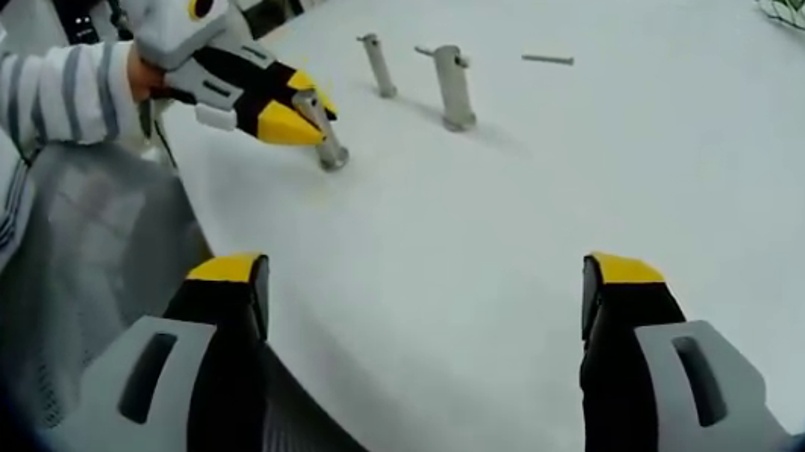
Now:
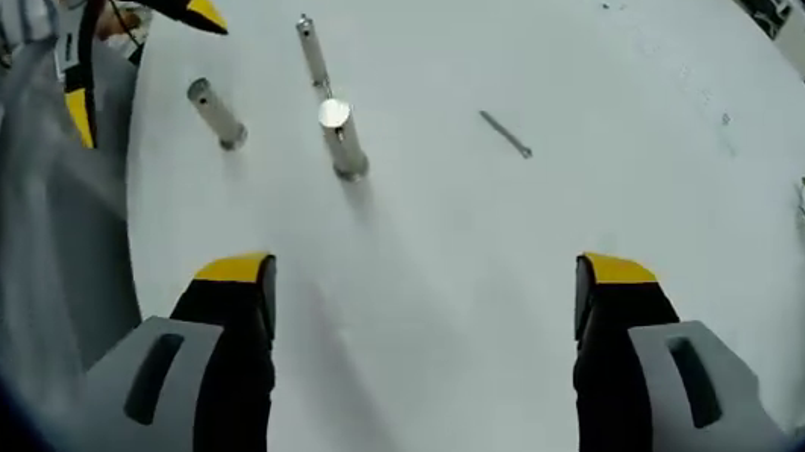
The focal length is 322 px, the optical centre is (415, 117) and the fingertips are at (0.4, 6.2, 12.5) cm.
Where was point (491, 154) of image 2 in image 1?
[548, 75]
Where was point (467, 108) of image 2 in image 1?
[511, 57]
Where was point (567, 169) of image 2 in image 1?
[601, 60]
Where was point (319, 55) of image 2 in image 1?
[383, 67]
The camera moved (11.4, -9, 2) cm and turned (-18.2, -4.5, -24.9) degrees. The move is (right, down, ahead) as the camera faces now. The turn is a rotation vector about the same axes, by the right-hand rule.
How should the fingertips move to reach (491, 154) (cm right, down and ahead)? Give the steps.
In image 1: (548, 75)
Lens distortion: too large to triangulate
Depth: about 23.2 cm
Right of the camera = (x - centre x) * depth / focal length = (491 - 415) * 23.2 / 322 = 5.5 cm
Down from the camera = (y - centre y) * depth / focal length = (154 - 117) * 23.2 / 322 = 2.7 cm
From the fingertips = (right, down, depth) - fingertips = (5.5, 2.7, 23.2) - (0.4, 6.2, 12.5) = (5.1, -3.5, 10.7) cm
Would the fingertips close on that exact spot? no
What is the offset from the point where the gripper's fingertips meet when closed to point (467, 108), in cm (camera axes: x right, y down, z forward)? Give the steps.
In image 1: (511, 57)
Lens distortion: small
Corrected for the turn = (511, 57) rotated by (18.2, 4.5, 24.9) degrees = (592, 1)
Shift in x = 592 - 467 = 125 px
Pixels from centre = 592 - 415 = 177 px
Depth = (focal length * move right - pixels from centre * move ahead) / shift = (322 * 11.4 - 177 * 2) / 125 = (3670.8 - 354) / 125 = 3316.8 / 125 = 26.5 cm
Right of the camera = (x - centre x) * depth / focal length = (467 - 415) * 26.5 / 322 = 4.3 cm
Down from the camera = (y - centre y) * depth / focal length = (108 - 117) * 26.5 / 322 = -0.7 cm
From the fingertips = (right, down, depth) - fingertips = (4.3, -0.7, 26.5) - (0.4, 6.2, 12.5) = (3.9, -6.9, 14.0) cm
Would the fingertips close on that exact spot? no
